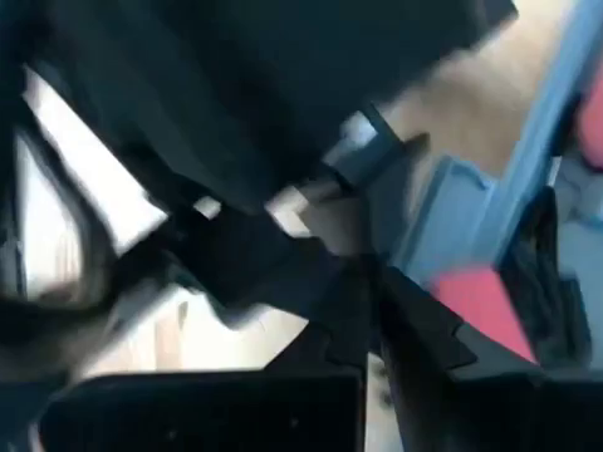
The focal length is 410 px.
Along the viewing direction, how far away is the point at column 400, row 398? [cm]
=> It's 8.4 centimeters away.
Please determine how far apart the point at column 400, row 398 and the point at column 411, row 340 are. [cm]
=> ~1.8 centimeters
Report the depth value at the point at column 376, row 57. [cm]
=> That's 6.9 centimeters.
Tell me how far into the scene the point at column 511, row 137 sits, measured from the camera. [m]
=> The camera is 0.144 meters from the point at column 511, row 137.
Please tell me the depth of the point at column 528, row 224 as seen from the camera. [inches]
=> Maybe 5.7 inches.
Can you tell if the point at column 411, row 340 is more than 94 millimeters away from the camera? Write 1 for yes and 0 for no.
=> 0
